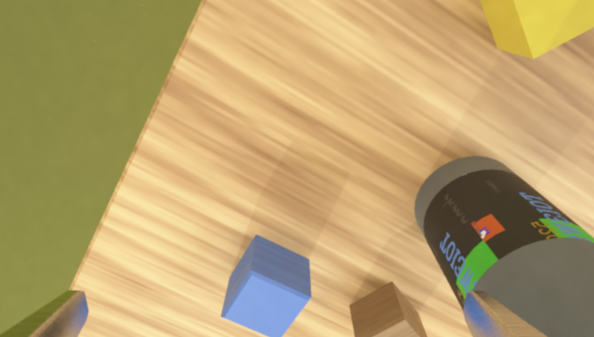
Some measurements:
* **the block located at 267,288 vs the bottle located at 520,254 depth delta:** 52 mm
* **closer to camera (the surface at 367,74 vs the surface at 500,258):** The surface at 500,258
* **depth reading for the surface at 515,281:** 116 mm
